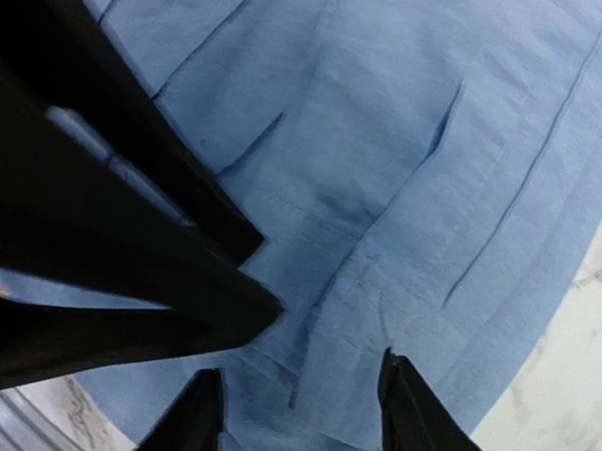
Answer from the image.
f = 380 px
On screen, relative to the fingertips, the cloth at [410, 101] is higher.
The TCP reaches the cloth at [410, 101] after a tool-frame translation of 1.8 in right, 2.4 in up and 2.9 in forward.
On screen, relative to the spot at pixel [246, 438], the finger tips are higher.
